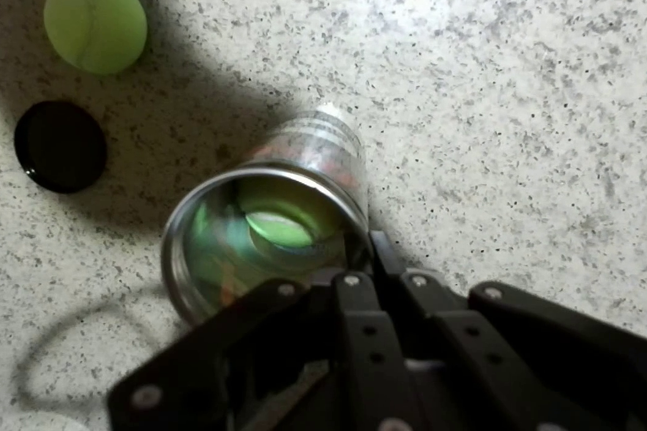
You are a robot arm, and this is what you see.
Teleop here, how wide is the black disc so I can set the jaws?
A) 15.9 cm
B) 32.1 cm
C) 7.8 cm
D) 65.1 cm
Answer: C) 7.8 cm
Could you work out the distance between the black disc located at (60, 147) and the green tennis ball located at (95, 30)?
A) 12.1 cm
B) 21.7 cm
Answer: A) 12.1 cm
